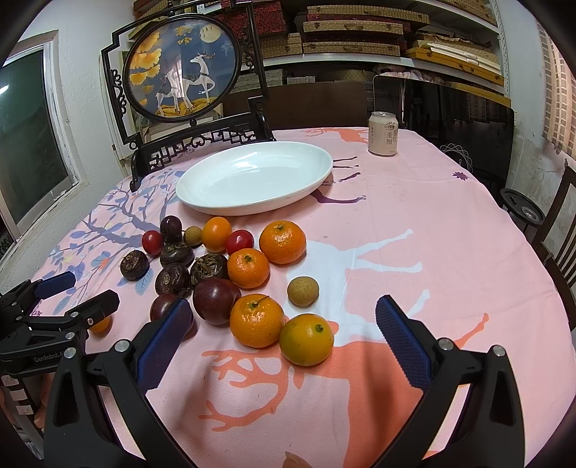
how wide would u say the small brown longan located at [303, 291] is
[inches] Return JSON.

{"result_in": 1.0}

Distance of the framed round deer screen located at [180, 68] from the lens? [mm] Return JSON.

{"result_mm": 383}

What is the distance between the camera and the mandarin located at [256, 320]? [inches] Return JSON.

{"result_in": 5.5}

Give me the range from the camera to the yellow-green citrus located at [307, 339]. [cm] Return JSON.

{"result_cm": 12.3}

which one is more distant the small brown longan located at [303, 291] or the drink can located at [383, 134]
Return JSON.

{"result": "drink can"}

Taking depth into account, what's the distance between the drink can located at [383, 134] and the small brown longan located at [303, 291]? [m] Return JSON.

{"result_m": 0.379}

